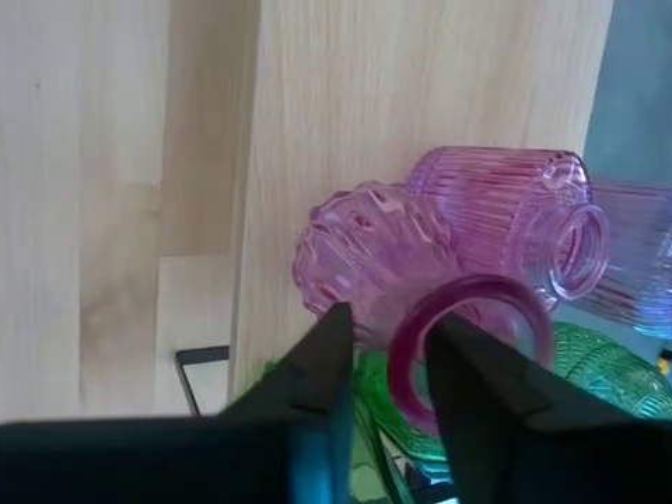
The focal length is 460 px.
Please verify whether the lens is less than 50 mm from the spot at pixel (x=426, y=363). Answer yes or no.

no

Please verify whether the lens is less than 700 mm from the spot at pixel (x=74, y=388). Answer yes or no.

yes

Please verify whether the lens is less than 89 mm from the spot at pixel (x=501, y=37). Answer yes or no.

no

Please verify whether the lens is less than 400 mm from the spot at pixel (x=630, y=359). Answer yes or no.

yes

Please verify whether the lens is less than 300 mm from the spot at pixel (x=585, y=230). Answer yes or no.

yes

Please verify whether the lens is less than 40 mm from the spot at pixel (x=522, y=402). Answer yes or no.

no

